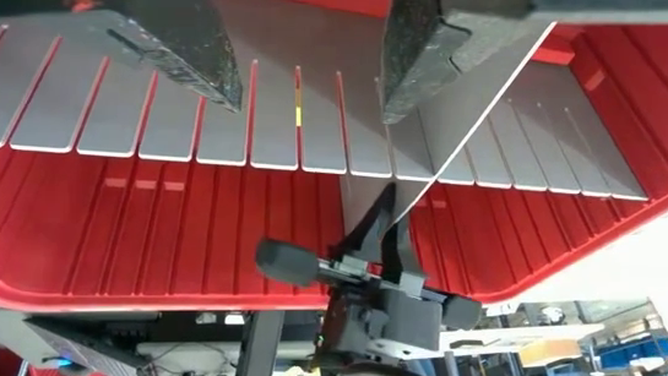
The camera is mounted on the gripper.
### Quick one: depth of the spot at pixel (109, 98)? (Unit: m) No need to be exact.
0.25

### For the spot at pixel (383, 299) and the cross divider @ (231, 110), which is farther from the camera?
spot at pixel (383, 299)

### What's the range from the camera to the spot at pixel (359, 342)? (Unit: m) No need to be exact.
0.28

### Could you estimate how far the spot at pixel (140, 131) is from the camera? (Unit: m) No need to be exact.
0.24

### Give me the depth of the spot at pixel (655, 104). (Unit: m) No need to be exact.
0.31

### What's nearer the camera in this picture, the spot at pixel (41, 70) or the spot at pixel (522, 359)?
spot at pixel (41, 70)

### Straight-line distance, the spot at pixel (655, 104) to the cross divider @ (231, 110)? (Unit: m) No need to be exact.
0.36

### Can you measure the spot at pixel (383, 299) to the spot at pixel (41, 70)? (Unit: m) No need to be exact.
0.27

